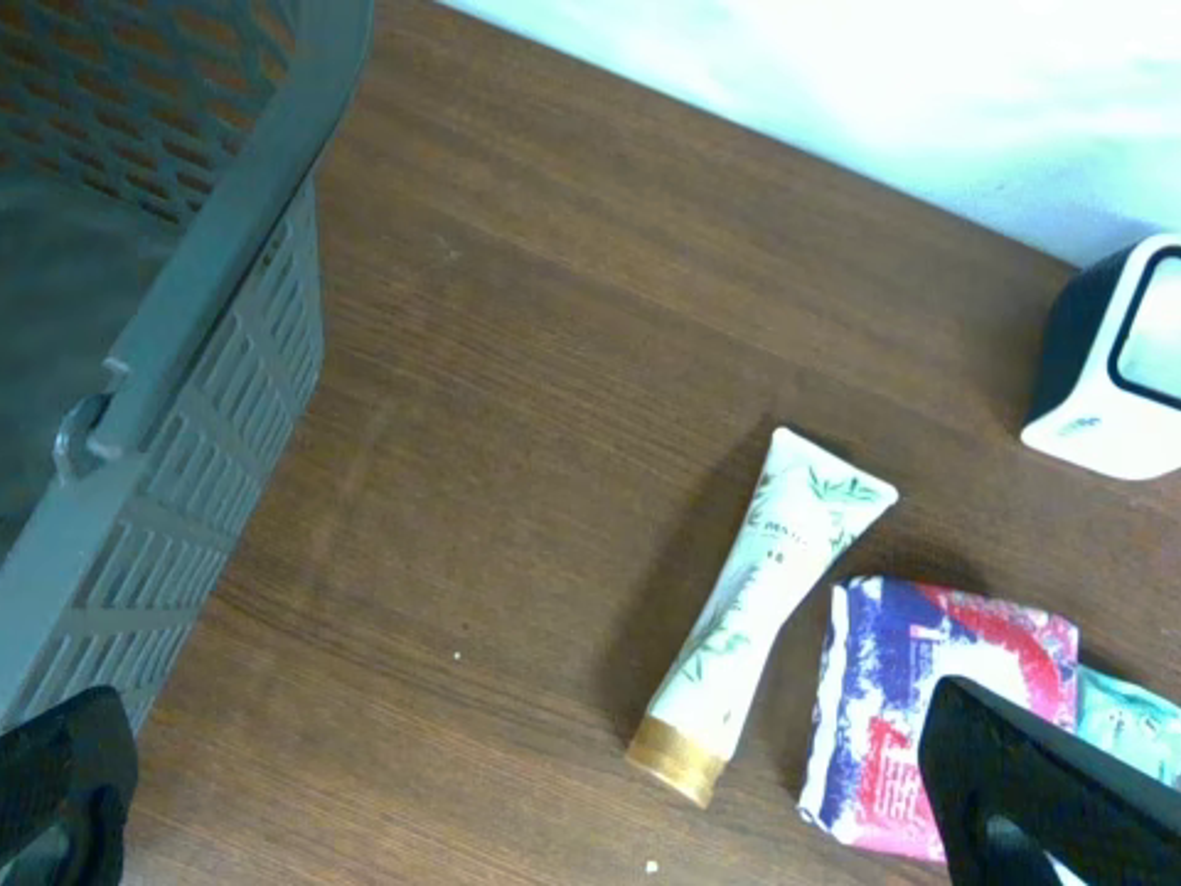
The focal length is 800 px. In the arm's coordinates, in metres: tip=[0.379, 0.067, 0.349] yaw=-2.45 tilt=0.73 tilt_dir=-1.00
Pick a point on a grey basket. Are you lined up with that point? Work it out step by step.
Grey basket: pixel (35, 328)
Spot straight below the gripper: (460, 675)
Error right in the picture ≈ -0.233 m
Error up in the picture ≈ 0.178 m
Picture right, in the arm's axes = (cos(yaw), sin(yaw)) = (cos(-2.45), sin(-2.45)) = (-0.770, -0.638)
Picture up, in the arm's axes = (-sin(yaw), cos(yaw)) = (0.638, -0.770)
Move = error right × picture right + error up × picture up = -0.233 × (-0.770, -0.638) + 0.178 × (0.638, -0.770) = (0.293, 0.012) m
New position = tip + move = (0.379, 0.067) + (0.293, 0.012) = (0.672, 0.079) m
Length of the move = √(0.293² + 0.012²) = 0.293 m
Lined up (within 0.02 m)? 0.293 ≥ 0.02, so no
